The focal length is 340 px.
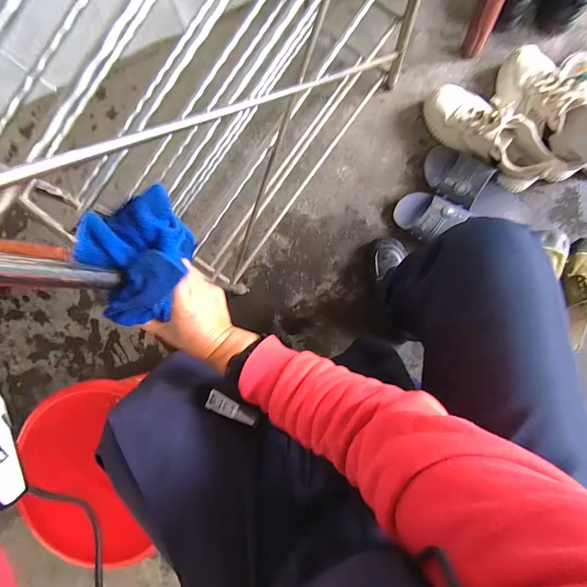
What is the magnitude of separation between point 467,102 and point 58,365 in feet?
3.719

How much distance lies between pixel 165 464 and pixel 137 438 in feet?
0.133

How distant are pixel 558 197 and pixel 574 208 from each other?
0.043 metres

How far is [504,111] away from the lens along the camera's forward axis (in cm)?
67.3

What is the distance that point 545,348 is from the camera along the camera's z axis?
0.334m

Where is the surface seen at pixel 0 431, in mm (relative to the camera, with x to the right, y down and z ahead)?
(-155, 73, 183)

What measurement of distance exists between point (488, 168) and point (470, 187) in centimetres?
4.6

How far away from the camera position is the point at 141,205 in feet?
1.051

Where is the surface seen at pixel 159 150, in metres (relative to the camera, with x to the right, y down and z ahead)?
(-0.195, -0.208, 0.501)

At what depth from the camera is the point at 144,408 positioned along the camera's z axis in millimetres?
386

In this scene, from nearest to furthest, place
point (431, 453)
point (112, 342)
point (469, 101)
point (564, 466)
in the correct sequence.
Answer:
point (431, 453) → point (564, 466) → point (469, 101) → point (112, 342)

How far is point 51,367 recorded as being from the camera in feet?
2.901

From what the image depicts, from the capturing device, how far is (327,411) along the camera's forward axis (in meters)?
0.321

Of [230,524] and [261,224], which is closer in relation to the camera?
[230,524]

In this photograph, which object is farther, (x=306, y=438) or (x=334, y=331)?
(x=334, y=331)

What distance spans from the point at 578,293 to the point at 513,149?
0.324 meters

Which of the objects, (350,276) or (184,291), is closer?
(184,291)

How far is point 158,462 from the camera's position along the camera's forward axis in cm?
36.5

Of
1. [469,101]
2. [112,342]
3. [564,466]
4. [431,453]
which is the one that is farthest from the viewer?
[112,342]

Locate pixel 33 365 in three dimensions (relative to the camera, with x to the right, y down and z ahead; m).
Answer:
(-0.671, 0.185, 0.892)

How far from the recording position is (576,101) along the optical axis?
0.655 m

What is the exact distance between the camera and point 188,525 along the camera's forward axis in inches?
13.70

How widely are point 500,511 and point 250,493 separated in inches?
10.79
